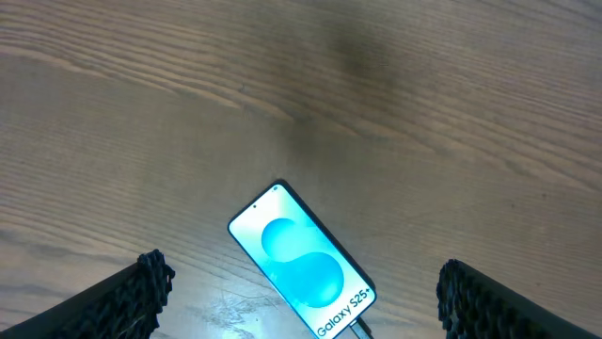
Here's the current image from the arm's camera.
(1) Distance from the end of the fingers to the phone at x=316, y=277, please. [centimeters]
Solution: 23 centimeters
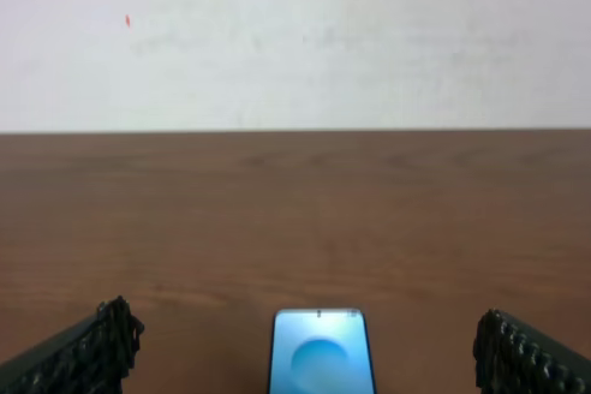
(2) Distance from the end of the fingers to the phone at x=322, y=378, please. [centimeters]
Solution: 21 centimeters
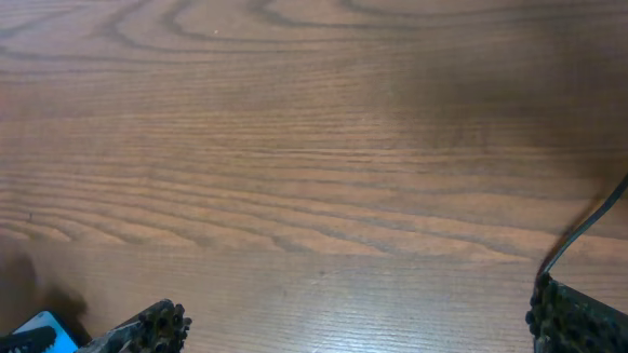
(3) Distance from the end of the fingers to the phone at x=37, y=323, please. [centimeters]
Solution: 41 centimeters
